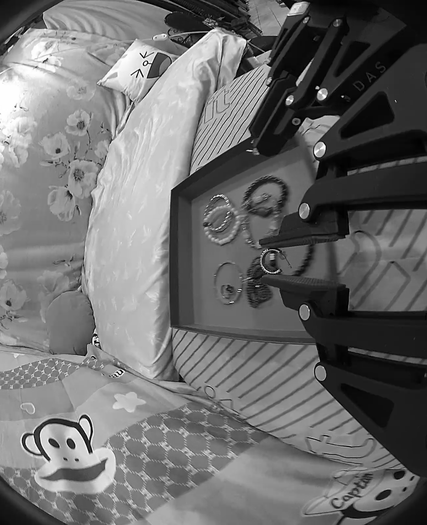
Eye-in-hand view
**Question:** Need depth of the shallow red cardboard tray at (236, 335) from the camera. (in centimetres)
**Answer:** 22.0 cm.

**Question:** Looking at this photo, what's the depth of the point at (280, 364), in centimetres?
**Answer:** 21.4 cm.

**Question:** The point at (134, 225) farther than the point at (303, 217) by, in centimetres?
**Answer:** 41.1 cm.

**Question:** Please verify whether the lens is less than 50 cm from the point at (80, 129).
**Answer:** No.

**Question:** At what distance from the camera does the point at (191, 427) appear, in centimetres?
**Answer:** 22.2 cm.

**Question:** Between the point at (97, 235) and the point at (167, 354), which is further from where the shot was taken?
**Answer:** The point at (97, 235).

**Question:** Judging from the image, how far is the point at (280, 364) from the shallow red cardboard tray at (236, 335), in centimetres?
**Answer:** 6.8 cm.

